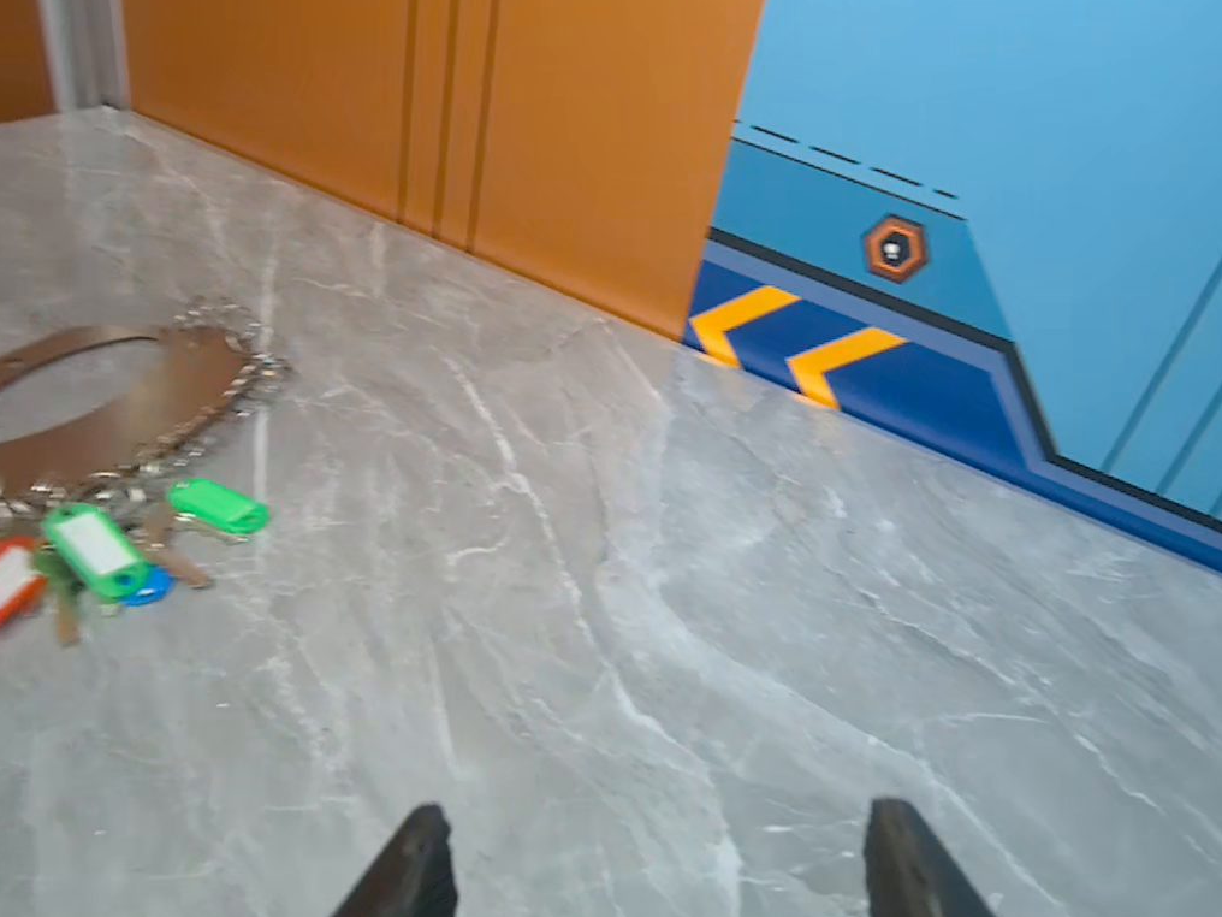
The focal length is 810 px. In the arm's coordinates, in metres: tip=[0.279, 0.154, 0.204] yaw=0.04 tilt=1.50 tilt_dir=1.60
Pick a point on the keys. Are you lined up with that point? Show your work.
Keys: at (90, 544)
Where the gripper would land if lowered straight down: below the picture
Offset right in the picture: about -0.204 m
Offset up in the picture: about 0.209 m
Picture right, in the arm's axes = (cos(yaw), sin(yaw)) = (cos(0.04), sin(0.04)) = (0.999, 0.040)
Picture up, in the arm's axes = (-sin(yaw), cos(yaw)) = (-0.040, 0.999)
Move = offset right * picture right + offset up * picture up = -0.204 * (0.999, 0.040) + 0.209 * (-0.040, 0.999) = (-0.212, 0.201) m
New position = tip + move = (0.279, 0.154) + (-0.212, 0.201) = (0.067, 0.355) m
Distance to move = sqrt((-0.212)^2 + 0.201^2) = 0.292 m
Lined up (within 0.02 m)? 0.292 >= 0.02, so no
